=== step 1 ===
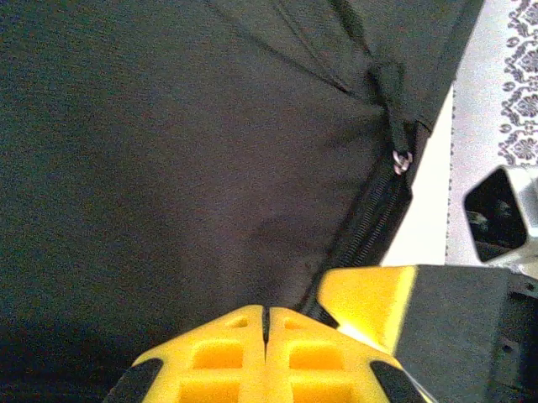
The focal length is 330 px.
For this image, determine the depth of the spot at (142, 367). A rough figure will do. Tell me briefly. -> Depth: 6 cm.
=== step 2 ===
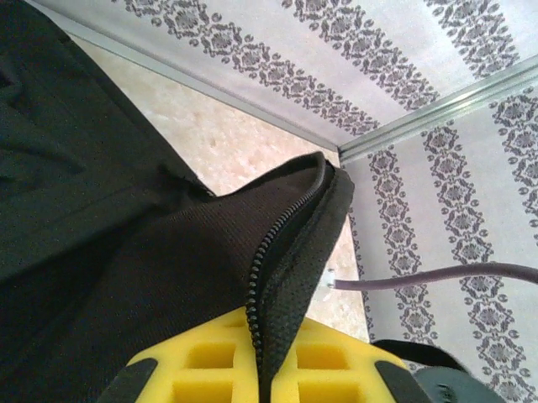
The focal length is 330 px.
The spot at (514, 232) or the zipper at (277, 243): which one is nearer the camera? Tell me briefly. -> It looks like the zipper at (277, 243) is nearer.
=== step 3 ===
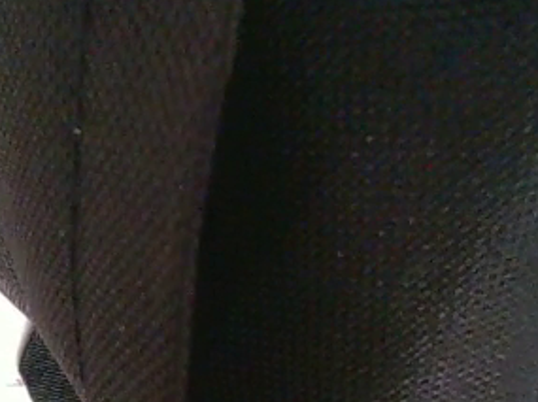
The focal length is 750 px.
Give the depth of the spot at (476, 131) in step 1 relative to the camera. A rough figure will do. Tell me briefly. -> About 51 cm.
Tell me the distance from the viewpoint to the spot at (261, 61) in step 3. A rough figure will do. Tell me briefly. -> Depth: 7 cm.
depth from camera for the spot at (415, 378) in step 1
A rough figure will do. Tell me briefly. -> It's about 11 cm away.
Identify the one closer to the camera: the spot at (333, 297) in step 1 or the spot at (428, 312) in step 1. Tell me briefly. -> The spot at (428, 312) in step 1 is closer.
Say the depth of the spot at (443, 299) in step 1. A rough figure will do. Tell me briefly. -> Its depth is about 12 cm.
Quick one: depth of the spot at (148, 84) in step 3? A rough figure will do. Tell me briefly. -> 6 cm.
